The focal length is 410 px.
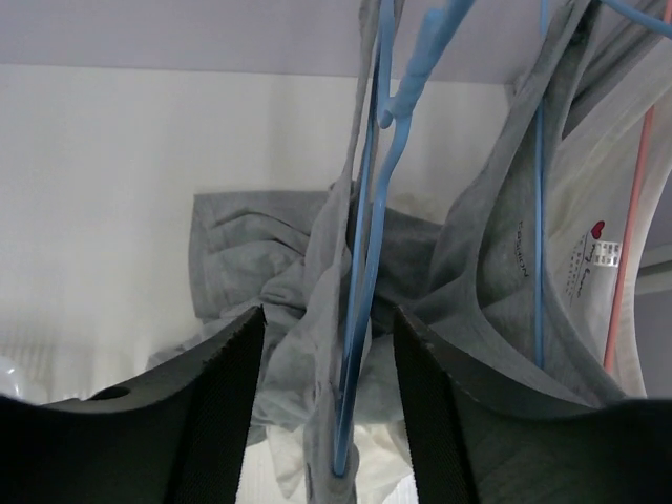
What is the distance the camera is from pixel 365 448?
43.8 cm

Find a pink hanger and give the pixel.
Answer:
(630, 211)

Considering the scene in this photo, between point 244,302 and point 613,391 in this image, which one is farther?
point 244,302

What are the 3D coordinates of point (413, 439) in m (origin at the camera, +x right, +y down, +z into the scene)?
(0.022, 0.053, 0.118)

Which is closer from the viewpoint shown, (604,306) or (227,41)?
(604,306)

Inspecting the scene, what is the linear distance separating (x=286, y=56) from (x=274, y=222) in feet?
0.759

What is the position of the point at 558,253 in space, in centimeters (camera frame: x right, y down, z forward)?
(17.7, -0.2, 32.5)

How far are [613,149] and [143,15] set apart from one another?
0.516m

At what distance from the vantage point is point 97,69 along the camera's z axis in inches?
22.72

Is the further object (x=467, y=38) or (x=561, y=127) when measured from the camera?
(x=467, y=38)

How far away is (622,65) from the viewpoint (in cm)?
51.3

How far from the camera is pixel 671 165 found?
248mm

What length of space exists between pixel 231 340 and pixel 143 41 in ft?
1.845

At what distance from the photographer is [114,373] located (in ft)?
1.619

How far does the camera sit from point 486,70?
1.913ft

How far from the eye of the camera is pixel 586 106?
58.1 centimetres

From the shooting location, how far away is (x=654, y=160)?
25.5 cm

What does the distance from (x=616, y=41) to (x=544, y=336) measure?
0.480 m
